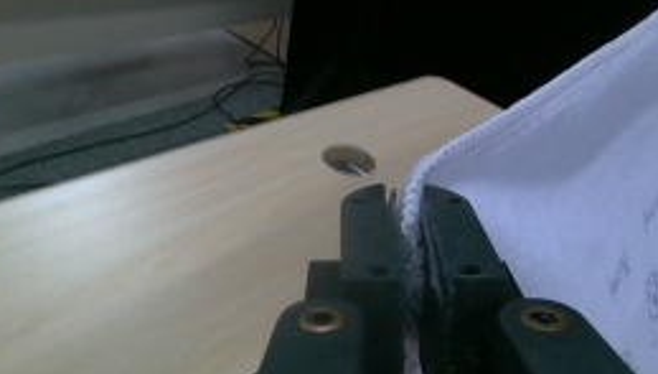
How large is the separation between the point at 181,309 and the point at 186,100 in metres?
1.64

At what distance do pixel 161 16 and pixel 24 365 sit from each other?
4.829 feet

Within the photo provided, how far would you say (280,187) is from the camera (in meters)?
0.45

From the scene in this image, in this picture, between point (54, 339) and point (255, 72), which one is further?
point (255, 72)

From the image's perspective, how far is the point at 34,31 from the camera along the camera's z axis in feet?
4.45

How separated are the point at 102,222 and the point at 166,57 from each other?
5.561 feet

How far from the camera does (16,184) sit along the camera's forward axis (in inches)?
53.90

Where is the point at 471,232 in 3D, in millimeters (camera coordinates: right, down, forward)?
(24, 8, 91)

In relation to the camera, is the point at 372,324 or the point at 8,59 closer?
the point at 372,324

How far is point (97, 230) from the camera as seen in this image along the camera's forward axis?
0.38 m

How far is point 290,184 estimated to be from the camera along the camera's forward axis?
0.46 metres

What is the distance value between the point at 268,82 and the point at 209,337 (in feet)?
5.99

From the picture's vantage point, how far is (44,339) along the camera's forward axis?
30.2 cm

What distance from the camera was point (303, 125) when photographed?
0.54 meters

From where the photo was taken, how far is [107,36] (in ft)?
4.97

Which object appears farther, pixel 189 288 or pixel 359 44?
pixel 359 44

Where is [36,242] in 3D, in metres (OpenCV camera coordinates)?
(-0.186, 0.036, 0.356)

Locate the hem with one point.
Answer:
(417,187)
